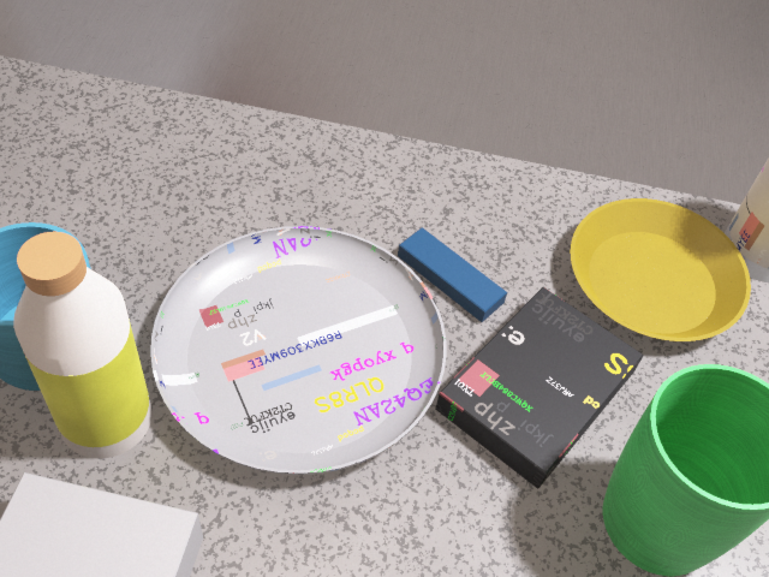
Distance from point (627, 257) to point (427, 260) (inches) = 6.1 inches
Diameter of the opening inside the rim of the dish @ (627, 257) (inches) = 4.9 inches
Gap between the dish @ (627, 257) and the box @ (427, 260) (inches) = 2.0 inches
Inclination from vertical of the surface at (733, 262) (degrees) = 41°
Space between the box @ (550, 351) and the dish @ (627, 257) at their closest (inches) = 0.4 inches
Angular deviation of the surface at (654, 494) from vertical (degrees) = 1°
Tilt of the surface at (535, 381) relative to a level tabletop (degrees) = 0°
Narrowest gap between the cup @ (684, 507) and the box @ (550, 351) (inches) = 1.1 inches
